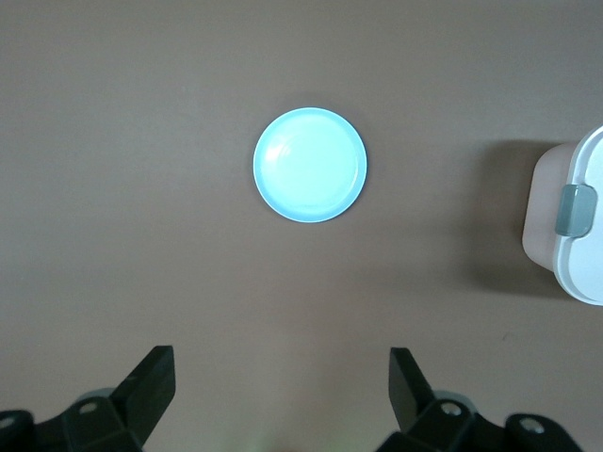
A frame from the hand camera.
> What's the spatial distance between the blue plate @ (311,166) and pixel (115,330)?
Approximately 474mm
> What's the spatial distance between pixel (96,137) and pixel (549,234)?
Approximately 735mm
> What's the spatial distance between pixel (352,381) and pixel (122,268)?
Approximately 469mm
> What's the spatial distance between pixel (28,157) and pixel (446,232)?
Approximately 740mm
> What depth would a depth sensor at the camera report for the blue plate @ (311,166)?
Approximately 607mm
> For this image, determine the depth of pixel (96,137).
Approximately 628mm
